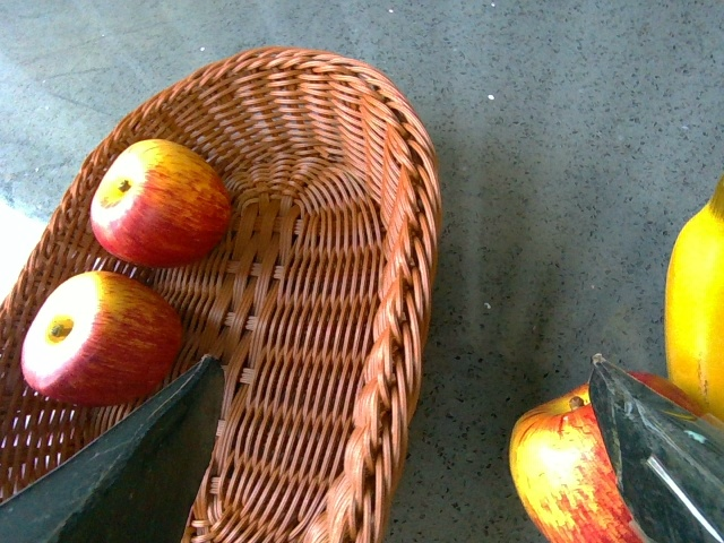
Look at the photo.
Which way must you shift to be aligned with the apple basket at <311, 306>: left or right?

left

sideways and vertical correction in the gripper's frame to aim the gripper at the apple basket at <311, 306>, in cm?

left by 3.7cm, down by 7.3cm

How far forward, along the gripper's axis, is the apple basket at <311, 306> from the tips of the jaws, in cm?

13.7cm

